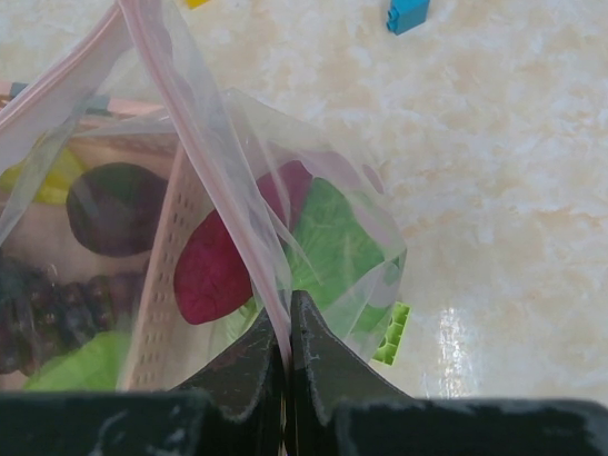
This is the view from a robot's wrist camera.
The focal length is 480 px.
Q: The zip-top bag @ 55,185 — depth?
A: As far as I can tell, the zip-top bag @ 55,185 is 37.6 centimeters from the camera.
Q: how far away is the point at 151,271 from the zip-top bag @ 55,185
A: The real-world distance between the zip-top bag @ 55,185 and the point at 151,271 is approximately 12.8 centimeters.
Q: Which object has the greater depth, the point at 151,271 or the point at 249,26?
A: Between the point at 151,271 and the point at 249,26, the object deeper in the scene is the point at 249,26.
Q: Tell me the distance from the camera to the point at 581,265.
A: The image puts the point at 581,265 at a depth of 37.5 centimeters.
